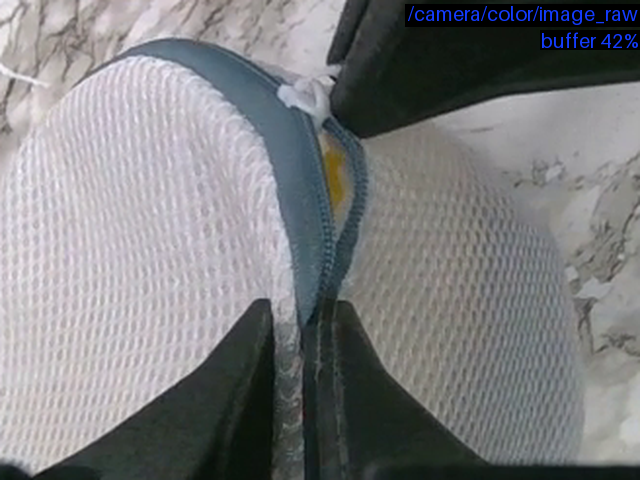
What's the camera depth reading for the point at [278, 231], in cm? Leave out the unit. 14.0
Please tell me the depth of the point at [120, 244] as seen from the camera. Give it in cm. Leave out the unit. 17.9
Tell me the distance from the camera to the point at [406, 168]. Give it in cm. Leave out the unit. 17.2
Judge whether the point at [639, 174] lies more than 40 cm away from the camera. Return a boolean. False
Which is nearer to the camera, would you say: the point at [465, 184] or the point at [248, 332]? point at [248, 332]
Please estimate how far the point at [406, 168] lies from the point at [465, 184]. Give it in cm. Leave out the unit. 2.2
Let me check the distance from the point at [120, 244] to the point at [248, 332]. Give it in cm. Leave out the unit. 6.4
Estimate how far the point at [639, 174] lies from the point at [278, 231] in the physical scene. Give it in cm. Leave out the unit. 20.3
